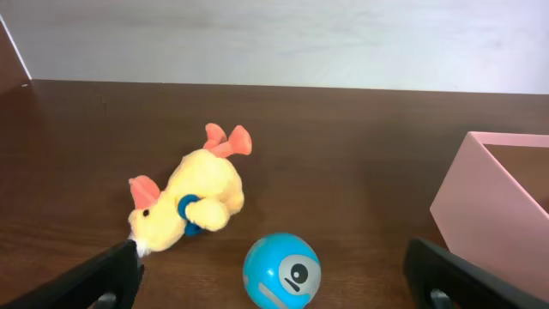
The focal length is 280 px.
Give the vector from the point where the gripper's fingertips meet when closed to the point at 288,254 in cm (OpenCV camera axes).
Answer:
(1.0, 3.6, 9.9)

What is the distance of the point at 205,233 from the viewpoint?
0.28 m

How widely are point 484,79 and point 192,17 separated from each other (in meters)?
0.60

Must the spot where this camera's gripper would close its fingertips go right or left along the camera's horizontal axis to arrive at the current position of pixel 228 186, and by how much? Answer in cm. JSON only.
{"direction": "left", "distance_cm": 4.5}

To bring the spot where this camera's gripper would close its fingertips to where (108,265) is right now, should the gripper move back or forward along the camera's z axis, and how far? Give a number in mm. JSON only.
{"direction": "back", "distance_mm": 18}

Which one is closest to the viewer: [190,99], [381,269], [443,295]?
[443,295]

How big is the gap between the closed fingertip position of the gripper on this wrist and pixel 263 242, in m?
0.12

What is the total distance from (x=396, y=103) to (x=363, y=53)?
4.72 inches

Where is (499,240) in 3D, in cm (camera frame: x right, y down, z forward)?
(16.7, 6.4, 20.5)

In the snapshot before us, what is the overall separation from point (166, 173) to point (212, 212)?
0.481 ft

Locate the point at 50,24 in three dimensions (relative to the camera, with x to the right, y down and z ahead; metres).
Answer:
(-0.452, -0.262, 0.553)

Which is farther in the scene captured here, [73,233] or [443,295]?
[73,233]

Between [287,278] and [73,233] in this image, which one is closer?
[287,278]

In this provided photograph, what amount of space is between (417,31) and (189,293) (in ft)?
1.88

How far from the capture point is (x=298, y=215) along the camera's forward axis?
30.2 centimetres

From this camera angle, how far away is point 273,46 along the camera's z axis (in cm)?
55.6

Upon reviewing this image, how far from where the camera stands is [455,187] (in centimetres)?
26.7

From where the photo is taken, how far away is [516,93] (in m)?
0.59

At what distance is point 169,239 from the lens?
246 millimetres

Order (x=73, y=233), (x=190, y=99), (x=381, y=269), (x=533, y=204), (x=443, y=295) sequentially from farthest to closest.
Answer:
1. (x=190, y=99)
2. (x=73, y=233)
3. (x=381, y=269)
4. (x=533, y=204)
5. (x=443, y=295)

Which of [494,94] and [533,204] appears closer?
[533,204]

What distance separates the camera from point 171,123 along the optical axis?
0.46 meters

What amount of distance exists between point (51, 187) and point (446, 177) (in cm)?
44.7

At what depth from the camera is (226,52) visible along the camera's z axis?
0.57 metres

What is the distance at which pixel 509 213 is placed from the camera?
0.20 m

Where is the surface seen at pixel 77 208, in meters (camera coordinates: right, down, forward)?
(-0.218, 0.058, 0.304)

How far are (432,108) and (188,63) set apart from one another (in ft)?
1.63
